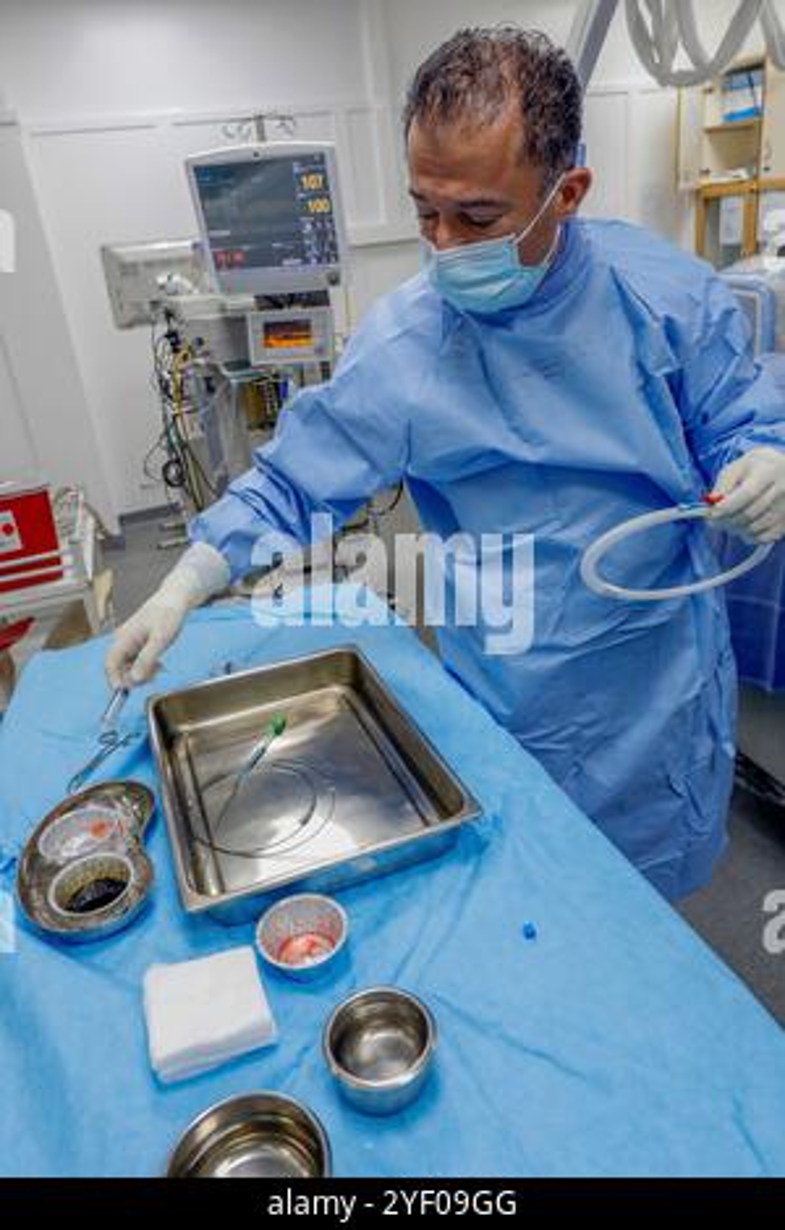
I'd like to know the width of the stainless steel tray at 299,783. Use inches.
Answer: 13.0 inches
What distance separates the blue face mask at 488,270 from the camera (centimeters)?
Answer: 107.8 centimeters
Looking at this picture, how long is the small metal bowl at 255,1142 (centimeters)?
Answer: 11.9 centimeters
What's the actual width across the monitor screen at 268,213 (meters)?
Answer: 0.313 meters
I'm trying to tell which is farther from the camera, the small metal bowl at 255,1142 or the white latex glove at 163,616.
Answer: the white latex glove
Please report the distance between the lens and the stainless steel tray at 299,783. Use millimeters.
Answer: 1172 millimeters
